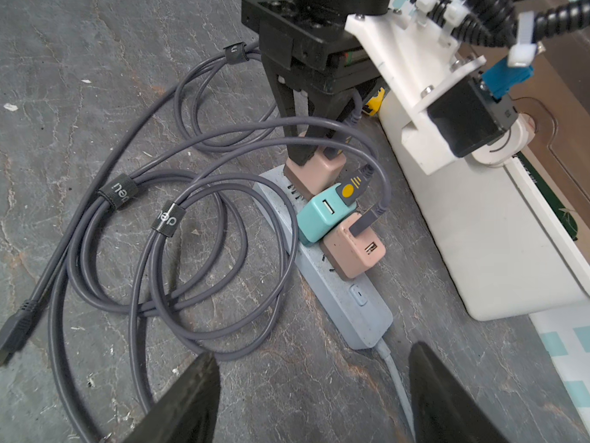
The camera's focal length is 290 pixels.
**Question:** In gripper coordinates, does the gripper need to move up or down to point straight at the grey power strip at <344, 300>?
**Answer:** Down

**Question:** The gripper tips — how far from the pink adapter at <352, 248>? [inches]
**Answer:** 5.4 inches

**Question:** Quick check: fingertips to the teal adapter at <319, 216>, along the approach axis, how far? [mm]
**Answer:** 137 millimeters

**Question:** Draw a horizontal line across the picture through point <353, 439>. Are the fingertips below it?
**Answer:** No

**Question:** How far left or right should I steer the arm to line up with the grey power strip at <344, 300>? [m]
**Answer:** 0.029 meters right

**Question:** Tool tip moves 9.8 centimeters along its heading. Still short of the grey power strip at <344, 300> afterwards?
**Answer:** Yes

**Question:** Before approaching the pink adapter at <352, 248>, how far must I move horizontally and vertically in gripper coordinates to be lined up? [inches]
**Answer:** 1.3 inches right, then 1.5 inches down

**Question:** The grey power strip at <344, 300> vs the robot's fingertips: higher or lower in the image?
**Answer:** Higher

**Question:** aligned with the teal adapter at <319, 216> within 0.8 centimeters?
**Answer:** No

